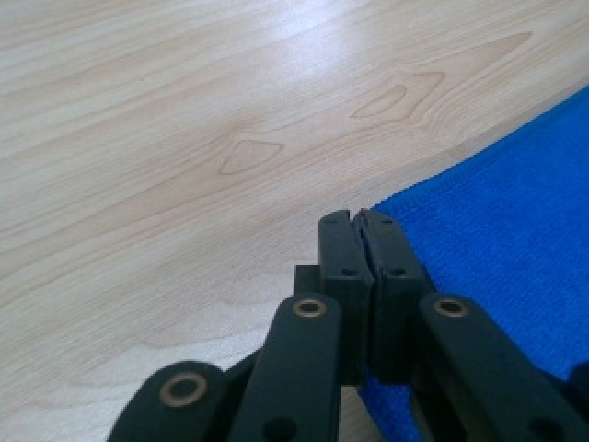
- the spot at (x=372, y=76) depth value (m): 0.206
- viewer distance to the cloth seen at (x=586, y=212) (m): 0.168
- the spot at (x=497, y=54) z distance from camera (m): 0.219
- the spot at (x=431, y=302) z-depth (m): 0.073
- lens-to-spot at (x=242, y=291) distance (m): 0.150
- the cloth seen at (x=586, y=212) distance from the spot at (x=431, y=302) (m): 0.141
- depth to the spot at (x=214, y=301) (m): 0.148
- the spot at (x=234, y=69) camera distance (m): 0.204
